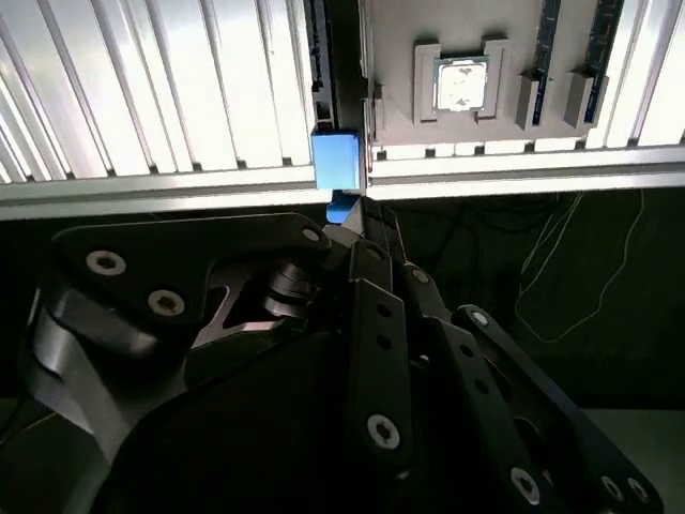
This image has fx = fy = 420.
> From the camera, how far is the disk located at (334, 161)? Tell me briefly.
Its depth is about 19.1 centimeters.
> From the camera, how far is the surface at (352, 28)? Tell me briefly.
Its depth is about 16.4 centimeters.
> From the camera, how far is the surface at (62, 177)? Tell me briefly.
Its depth is about 37.9 centimeters.
> From the camera, how far is the surface at (666, 210)? Tell me briefly.
Its depth is about 127.9 centimeters.
> From the camera, how far is the surface at (650, 25)? Tell me briefly.
Its depth is about 29.1 centimeters.
